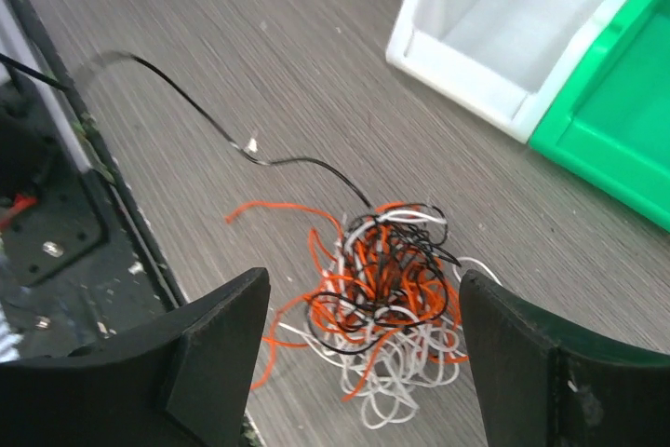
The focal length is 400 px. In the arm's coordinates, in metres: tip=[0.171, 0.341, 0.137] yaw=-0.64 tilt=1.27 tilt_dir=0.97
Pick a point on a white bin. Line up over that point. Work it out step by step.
White bin: pixel (493, 50)
Where the gripper would land: (377, 311)
Offset right in the image ≈ 0.090 m
Offset up in the image ≈ 0.210 m
Image right, in the arm's axes = (cos(yaw), sin(yaw)) = (cos(-0.64), sin(-0.64)) = (0.802, -0.597)
Image up, in the arm's axes = (-sin(yaw), cos(yaw)) = (0.597, 0.802)
Move = offset right × image right + offset up × image up = 0.090 × (0.802, -0.597) + 0.210 × (0.597, 0.802) = (0.198, 0.115) m
Goal = tip + move = (0.171, 0.341) + (0.198, 0.115) = (0.369, 0.456) m
Length of the move = √(0.198² + 0.115²) = 0.229 m
Lined up before moving (within 0.02 m)? 0.229 ≥ 0.02, so no
